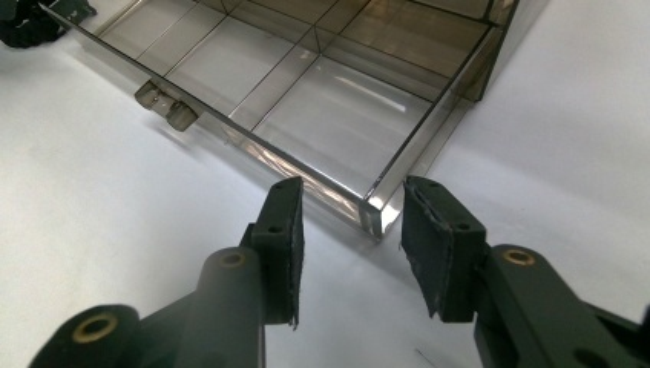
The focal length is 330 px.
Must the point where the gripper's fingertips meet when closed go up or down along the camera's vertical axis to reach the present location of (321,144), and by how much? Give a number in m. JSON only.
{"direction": "up", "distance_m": 0.024}

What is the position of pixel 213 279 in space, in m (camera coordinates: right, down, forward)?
(-0.021, 0.018, 0.063)

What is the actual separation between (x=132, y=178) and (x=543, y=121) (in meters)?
0.185

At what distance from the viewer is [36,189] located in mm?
164

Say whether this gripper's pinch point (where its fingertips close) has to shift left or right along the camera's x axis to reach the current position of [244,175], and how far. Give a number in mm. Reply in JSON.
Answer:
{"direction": "left", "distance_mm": 44}

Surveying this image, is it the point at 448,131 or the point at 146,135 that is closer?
the point at 448,131

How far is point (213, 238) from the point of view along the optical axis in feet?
0.449

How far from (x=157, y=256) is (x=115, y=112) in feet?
0.304

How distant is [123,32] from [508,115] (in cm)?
23.0

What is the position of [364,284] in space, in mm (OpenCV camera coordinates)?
(14, 36, 120)

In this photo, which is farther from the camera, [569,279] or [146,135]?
[146,135]

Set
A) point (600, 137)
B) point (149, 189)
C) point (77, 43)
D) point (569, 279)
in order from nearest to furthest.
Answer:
point (569, 279) < point (600, 137) < point (149, 189) < point (77, 43)

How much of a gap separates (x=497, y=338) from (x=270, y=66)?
15.9cm

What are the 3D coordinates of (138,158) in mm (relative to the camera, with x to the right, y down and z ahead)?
(-91, -12, 163)

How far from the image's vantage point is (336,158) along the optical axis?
145mm

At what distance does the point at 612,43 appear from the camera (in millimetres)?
151

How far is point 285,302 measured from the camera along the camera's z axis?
0.245 feet

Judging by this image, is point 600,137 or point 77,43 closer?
point 600,137

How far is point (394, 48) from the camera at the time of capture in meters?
0.168

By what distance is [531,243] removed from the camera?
117 mm

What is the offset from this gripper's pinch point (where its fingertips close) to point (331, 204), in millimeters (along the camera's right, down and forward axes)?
(-6, 2, 21)

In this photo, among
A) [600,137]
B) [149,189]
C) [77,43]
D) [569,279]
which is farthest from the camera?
[77,43]

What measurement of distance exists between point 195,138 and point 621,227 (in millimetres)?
177

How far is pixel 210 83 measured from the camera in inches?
7.04

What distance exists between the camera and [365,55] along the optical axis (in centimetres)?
16.9

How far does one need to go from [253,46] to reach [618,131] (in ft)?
0.575

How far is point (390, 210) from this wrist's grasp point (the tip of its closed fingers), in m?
0.025
